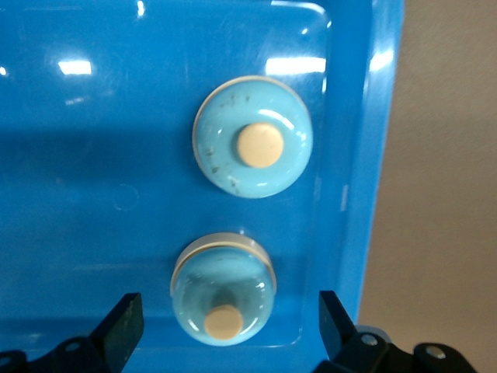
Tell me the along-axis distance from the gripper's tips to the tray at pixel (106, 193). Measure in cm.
1.7 cm more.
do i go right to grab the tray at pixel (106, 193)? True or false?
False.
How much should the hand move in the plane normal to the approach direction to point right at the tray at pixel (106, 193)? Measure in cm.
Move the gripper 7.3 cm to the left and 5.5 cm up.
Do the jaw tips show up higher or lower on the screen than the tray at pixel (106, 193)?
The jaw tips are lower in the picture.
